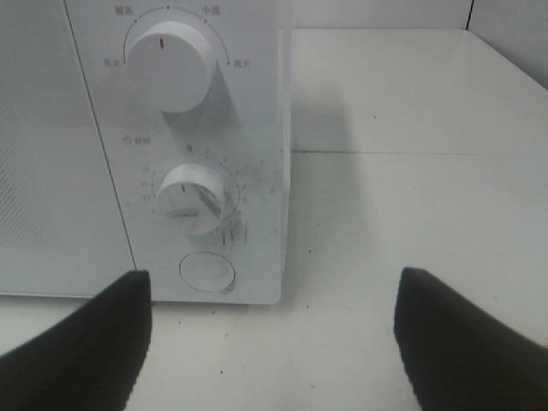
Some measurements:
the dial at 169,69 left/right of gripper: left
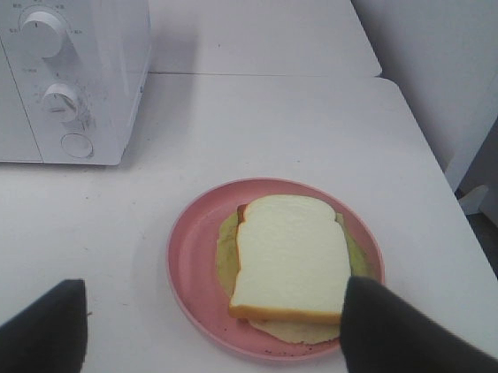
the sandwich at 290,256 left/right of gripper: right
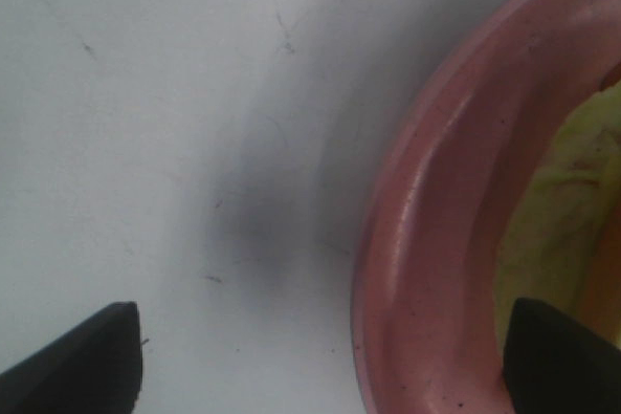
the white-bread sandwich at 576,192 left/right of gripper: right
